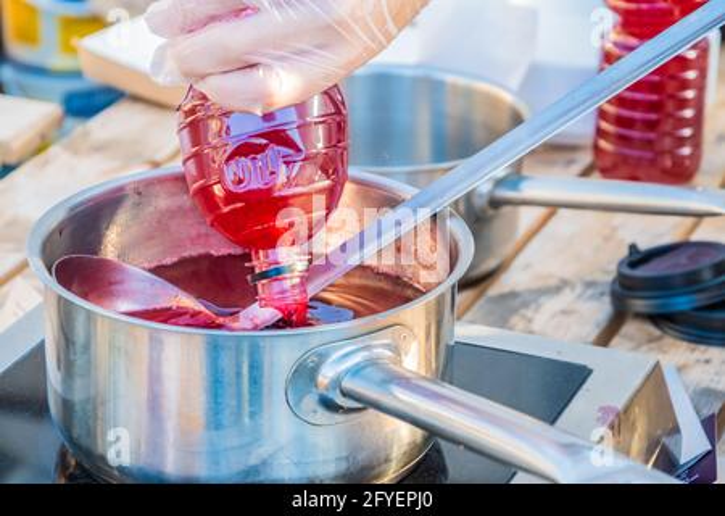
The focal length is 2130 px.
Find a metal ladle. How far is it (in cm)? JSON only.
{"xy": [147, 294], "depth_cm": 100.5}
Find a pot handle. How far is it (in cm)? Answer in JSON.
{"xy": [445, 411], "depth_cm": 87.2}
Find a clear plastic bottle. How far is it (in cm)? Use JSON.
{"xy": [268, 184], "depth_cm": 94.4}
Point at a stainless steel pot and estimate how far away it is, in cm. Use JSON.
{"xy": [266, 373], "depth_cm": 88.4}
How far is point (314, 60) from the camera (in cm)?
93.7
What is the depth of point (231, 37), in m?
0.917
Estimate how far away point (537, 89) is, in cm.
143.9
